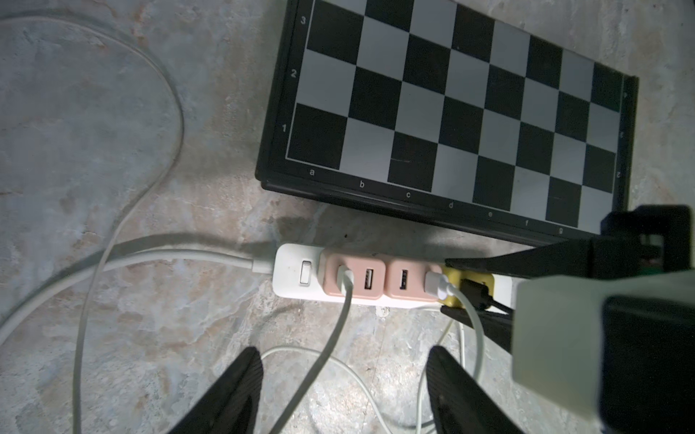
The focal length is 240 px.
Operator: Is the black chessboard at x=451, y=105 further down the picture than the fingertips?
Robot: No.
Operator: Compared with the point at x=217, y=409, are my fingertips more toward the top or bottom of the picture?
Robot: The fingertips are nearer the top of the picture than the point at x=217, y=409.
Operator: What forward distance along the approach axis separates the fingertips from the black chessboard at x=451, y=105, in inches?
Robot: That'd be 6.6 in.
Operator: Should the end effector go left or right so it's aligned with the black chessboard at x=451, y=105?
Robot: Right, that's it.
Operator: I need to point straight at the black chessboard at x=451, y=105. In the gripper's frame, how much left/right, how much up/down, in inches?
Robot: Go 3.7 in right and 3.0 in up.
